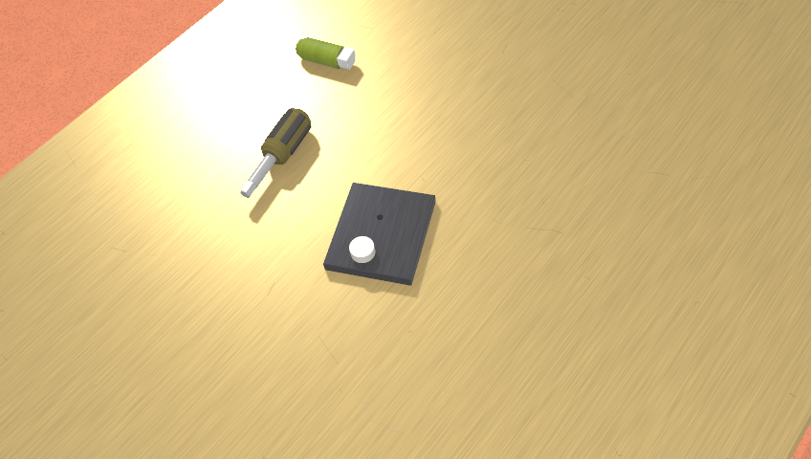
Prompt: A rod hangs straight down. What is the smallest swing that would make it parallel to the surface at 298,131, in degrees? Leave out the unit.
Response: 23

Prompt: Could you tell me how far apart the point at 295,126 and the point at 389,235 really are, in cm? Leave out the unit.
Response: 11.6

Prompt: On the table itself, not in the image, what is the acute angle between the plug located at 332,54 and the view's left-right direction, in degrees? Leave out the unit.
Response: 24

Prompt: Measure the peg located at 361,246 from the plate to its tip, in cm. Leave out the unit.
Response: 0.7

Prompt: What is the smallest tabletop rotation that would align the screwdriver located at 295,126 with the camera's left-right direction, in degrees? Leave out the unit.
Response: 64

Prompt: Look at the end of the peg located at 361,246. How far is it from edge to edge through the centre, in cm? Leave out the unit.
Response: 1.7

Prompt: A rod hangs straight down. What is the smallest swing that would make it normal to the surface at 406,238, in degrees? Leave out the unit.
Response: 0

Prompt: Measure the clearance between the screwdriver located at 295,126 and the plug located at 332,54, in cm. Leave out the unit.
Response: 5.9

